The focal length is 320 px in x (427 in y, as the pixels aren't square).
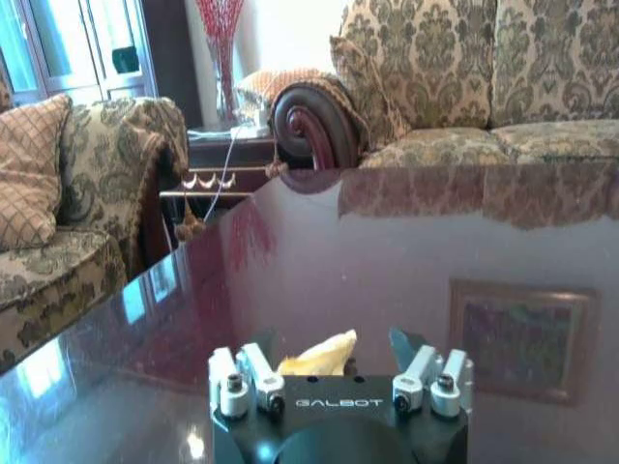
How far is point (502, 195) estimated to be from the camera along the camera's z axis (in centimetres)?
51.6

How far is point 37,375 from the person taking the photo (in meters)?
0.246

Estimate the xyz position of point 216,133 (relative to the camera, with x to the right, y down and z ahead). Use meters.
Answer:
(-0.488, -0.397, 1.593)

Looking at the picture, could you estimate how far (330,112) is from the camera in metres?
1.174

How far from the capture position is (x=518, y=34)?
4.553 ft

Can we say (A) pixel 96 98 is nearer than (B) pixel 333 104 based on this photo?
No

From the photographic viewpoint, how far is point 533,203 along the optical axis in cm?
47.5

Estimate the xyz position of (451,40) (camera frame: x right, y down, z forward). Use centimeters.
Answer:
(65.6, -70.3, 147.8)

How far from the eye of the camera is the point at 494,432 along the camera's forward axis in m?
0.178

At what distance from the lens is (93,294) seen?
69.2cm

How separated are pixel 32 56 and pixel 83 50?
1.579ft

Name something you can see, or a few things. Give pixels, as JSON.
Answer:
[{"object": "crumpled yellowish scrap", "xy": [319, 357]}]

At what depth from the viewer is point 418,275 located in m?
0.330

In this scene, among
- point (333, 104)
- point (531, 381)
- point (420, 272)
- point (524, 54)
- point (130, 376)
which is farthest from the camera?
point (524, 54)

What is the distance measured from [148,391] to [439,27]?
1.680 m

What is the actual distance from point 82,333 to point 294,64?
6.578 feet

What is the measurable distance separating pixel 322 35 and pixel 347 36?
0.384 meters

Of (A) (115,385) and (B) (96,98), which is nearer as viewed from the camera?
(A) (115,385)
